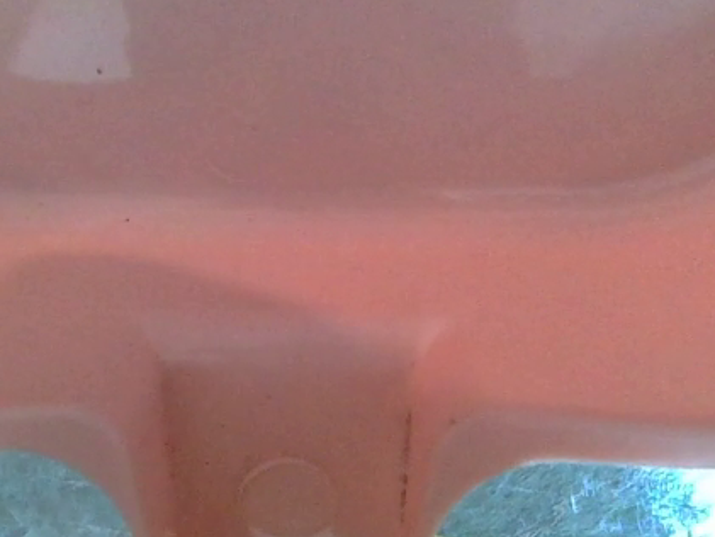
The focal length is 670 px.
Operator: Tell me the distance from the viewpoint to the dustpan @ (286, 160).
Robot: Estimated at 76 millimetres.
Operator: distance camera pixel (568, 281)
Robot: The depth is 67 millimetres.
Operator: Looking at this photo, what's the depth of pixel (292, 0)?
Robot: Pixel (292, 0) sits about 70 millimetres away.
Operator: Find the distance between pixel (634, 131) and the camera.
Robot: 77 millimetres or so.
